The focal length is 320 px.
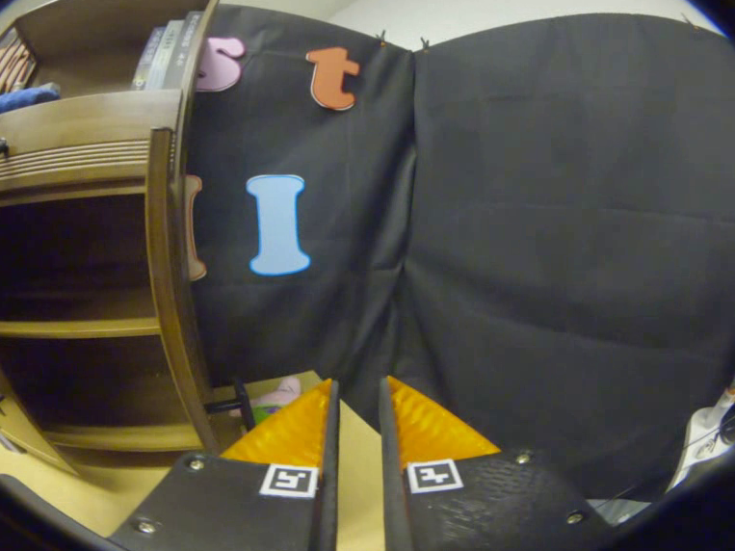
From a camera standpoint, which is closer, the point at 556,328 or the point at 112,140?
the point at 112,140

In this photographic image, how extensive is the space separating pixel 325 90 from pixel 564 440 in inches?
54.11

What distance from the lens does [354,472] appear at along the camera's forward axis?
18.08 inches

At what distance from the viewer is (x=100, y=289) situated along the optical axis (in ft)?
1.635

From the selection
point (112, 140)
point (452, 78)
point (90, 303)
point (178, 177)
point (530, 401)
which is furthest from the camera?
point (452, 78)

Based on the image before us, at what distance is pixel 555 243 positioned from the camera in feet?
2.128

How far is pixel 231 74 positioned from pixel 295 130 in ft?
0.919

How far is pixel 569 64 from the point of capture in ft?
1.667

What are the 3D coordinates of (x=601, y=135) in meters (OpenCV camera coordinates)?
(0.571, -0.363, 0.508)

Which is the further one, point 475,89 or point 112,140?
point 475,89

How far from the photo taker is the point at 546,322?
673 millimetres

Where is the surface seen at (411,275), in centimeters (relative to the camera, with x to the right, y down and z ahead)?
(15.1, 0.3, 103.9)

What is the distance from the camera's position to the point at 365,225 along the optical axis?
3.144 ft

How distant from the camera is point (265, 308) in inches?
32.42

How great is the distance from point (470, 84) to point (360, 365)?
1.163 meters

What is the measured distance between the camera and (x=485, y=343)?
81.1cm

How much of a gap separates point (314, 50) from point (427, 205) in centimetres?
71.4

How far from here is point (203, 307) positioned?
2.384 ft

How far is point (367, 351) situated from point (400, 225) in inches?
20.08

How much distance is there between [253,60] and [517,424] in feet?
4.673

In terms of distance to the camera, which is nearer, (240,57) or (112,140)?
(112,140)

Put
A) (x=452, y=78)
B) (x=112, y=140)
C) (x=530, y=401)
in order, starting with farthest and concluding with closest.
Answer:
(x=452, y=78) → (x=530, y=401) → (x=112, y=140)

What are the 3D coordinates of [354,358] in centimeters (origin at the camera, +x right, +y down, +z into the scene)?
(-4.4, 32.9, 103.3)
